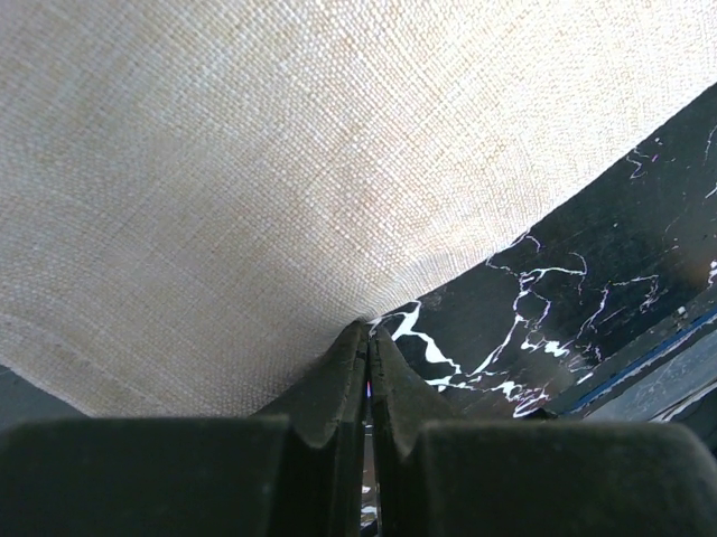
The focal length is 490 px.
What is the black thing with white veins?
It is a surface with a marble pattern.
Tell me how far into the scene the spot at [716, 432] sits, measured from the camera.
884 millimeters
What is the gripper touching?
The edge of a cream cloth
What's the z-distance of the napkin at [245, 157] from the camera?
90 millimeters
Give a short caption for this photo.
Close-up from a robot's wrist camera
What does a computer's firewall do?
Filters network traffic
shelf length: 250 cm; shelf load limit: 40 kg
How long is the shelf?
The shelf is 250 cm long.
